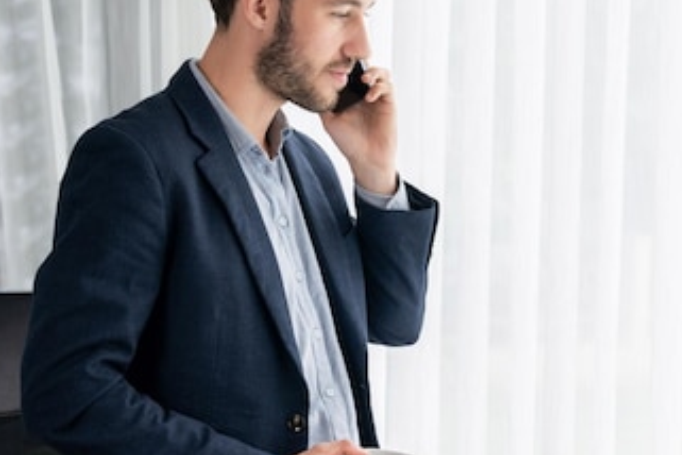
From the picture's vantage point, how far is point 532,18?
2.30 m

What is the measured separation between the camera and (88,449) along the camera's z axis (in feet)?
4.85

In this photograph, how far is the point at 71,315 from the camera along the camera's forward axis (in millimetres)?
1488

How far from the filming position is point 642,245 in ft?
6.74

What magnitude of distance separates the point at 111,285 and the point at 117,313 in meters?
0.03

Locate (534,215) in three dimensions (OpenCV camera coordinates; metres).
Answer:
(0.33, -0.02, 2.30)

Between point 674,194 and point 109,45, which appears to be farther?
point 109,45

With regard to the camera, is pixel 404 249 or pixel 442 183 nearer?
pixel 404 249

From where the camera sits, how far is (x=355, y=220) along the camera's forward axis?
1.88m

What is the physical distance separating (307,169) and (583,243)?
1.81 ft

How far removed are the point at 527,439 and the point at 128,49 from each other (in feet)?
4.81

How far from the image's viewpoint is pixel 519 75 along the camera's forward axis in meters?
2.30

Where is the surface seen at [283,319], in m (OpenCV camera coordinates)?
(-0.07, 0.11, 1.61)

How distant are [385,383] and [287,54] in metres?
1.17

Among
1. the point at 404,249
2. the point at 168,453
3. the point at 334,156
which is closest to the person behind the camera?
the point at 168,453

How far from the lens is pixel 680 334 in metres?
1.98

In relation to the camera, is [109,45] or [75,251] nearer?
[75,251]

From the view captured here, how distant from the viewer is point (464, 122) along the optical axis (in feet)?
8.03

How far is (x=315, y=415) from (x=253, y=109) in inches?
15.3

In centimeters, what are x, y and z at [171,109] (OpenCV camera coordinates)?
(-20, -14, 166)

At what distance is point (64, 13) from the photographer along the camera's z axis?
3.18 meters

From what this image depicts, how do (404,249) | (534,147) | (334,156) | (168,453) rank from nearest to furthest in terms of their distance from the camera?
(168,453)
(404,249)
(534,147)
(334,156)

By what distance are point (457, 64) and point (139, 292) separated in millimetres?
1114
